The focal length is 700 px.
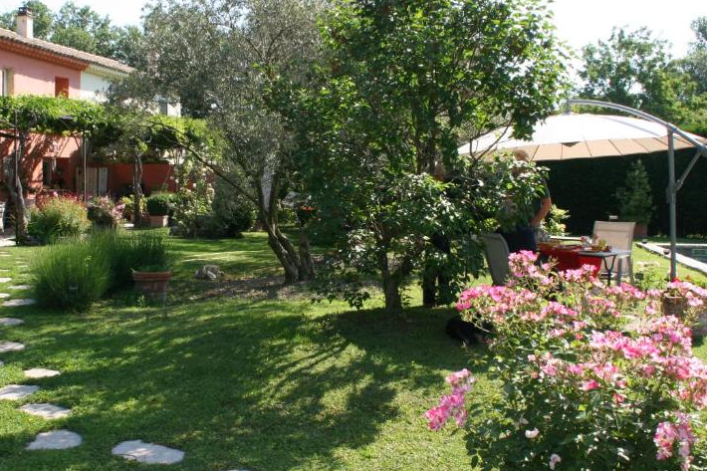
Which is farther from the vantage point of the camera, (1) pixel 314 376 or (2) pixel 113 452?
(1) pixel 314 376

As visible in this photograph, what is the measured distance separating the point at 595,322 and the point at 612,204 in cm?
1604

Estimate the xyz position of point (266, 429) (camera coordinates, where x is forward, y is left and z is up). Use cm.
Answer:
(465, 58, -128)

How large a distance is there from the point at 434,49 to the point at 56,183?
18.1m

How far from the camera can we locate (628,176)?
18167 mm

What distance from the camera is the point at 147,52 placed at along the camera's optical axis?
930cm

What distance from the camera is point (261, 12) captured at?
29.2ft

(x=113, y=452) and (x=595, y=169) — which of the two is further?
(x=595, y=169)

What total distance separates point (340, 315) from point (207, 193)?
35.9 feet

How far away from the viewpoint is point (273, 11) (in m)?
8.91

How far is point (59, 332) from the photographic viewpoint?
23.9 feet

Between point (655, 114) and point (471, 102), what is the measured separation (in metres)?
25.0

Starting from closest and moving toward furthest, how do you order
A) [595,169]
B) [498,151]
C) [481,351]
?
[481,351]
[498,151]
[595,169]

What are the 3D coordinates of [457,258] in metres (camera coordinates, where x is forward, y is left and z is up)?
(6.75, -0.98, -0.22)

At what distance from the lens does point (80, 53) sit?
2308cm

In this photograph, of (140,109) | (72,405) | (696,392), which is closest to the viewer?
(696,392)

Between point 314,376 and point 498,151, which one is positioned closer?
point 314,376

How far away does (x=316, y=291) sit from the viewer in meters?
7.91

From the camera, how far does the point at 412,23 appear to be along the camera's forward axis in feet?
22.5

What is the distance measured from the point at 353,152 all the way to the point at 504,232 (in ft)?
5.85

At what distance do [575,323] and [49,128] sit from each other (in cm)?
1701

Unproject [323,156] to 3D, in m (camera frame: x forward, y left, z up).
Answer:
(6.89, 0.30, 0.77)

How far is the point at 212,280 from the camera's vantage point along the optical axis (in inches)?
424
